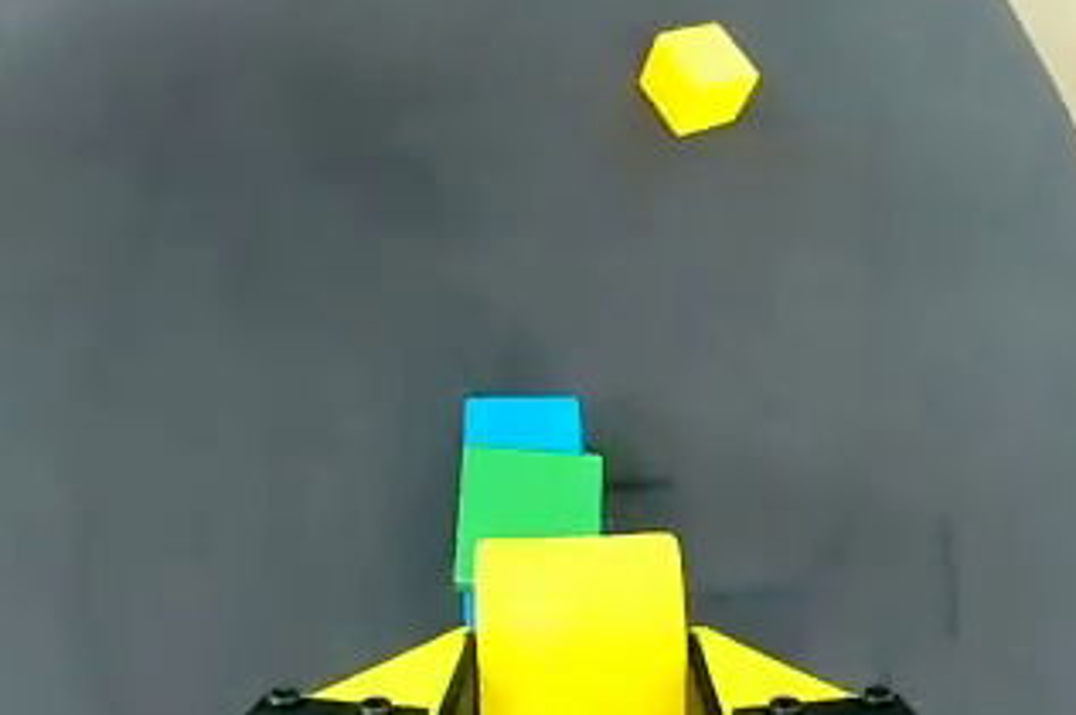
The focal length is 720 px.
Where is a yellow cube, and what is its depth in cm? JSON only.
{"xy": [696, 76], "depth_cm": 24.9}
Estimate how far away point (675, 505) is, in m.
0.218
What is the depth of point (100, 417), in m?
0.186
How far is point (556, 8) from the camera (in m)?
0.288
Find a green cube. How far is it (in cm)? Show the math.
Pixel: (512, 495)
Endpoints: (460, 516), (596, 525)
Apparent size = √((596 - 460)² + (525 - 516)²) = 136 px
Physical size ≈ 2.9 cm
Distance from the camera = focal length × physical size / apparent size = 720 × 2.9 / 136 = 15.4 cm
